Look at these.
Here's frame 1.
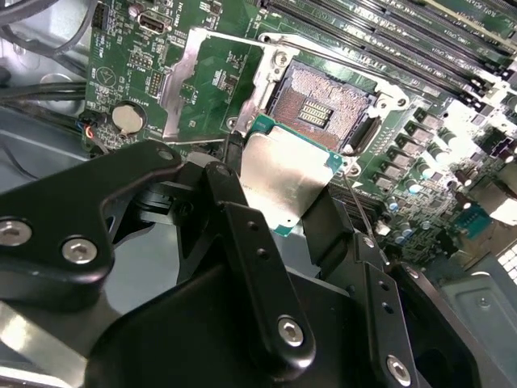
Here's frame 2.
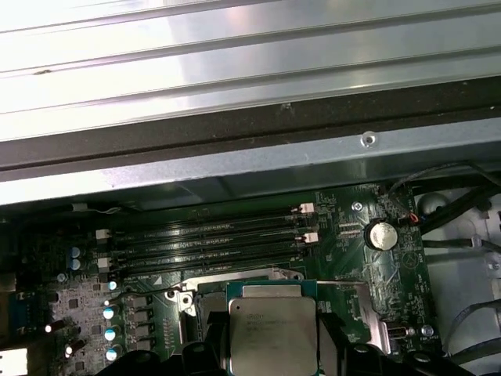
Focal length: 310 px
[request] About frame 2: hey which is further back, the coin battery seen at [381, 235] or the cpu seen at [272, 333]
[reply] the coin battery
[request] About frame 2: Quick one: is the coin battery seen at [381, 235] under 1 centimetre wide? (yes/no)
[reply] no
